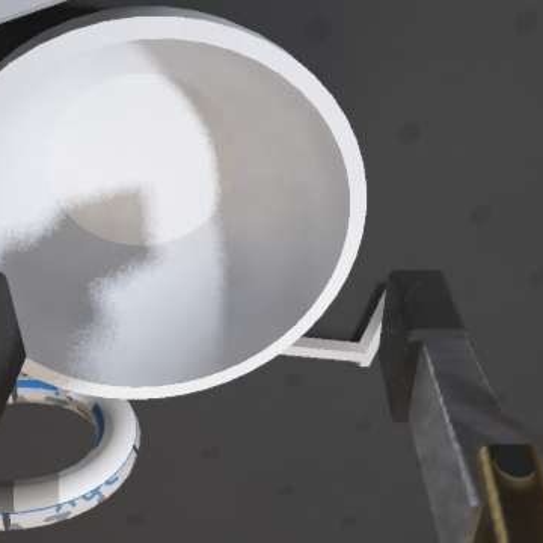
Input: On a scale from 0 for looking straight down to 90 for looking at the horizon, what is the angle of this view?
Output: about 37°
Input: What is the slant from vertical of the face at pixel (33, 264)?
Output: about 33°
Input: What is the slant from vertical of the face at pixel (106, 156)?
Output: about 90°
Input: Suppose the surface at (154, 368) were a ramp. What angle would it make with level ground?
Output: about 85°
